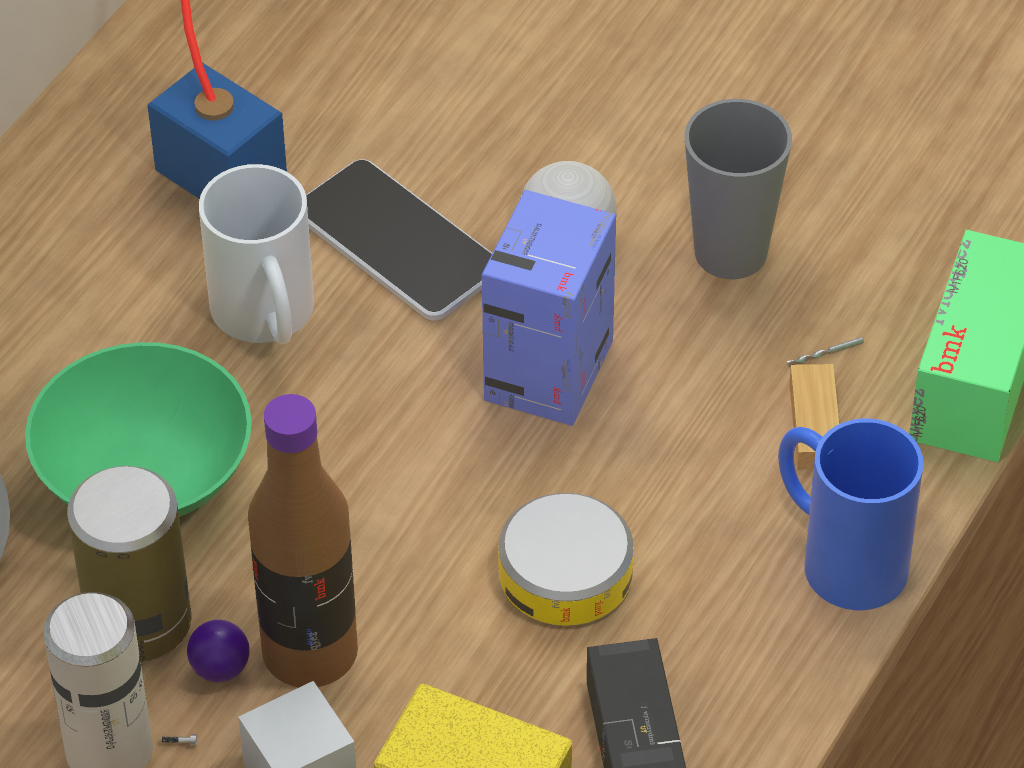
The block at <812, 405> sits 229 centimetres from the camera.
The estimated depth of the can at <98, 682> from the camera is 204 centimetres.
The distance of the bowl at <141, 420> from the bottle at <301, 554> is about 27 centimetres.
Measured from the camera, the bottle at <301, 554> is 207 centimetres away.
The picture puts the bowl at <141, 420> at a depth of 230 centimetres.
The depth at the point at <285, 698> is 210 centimetres.
